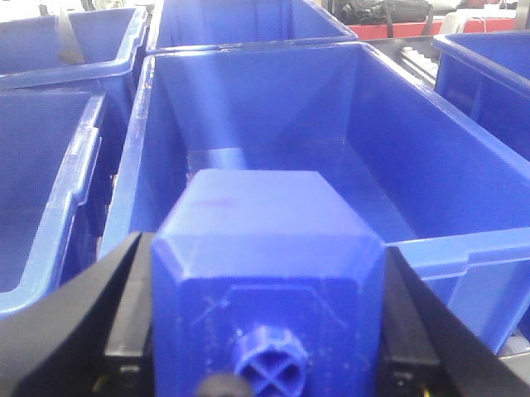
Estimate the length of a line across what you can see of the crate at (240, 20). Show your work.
Real size ~ 35.0 cm
Edges: (150, 27), (331, 15)
Size in pixels = sqrt((331 - 150)**2 + (27 - 15)**2) = 181 px
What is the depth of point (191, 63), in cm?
63.1
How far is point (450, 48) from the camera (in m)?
0.643
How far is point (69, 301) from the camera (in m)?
0.076
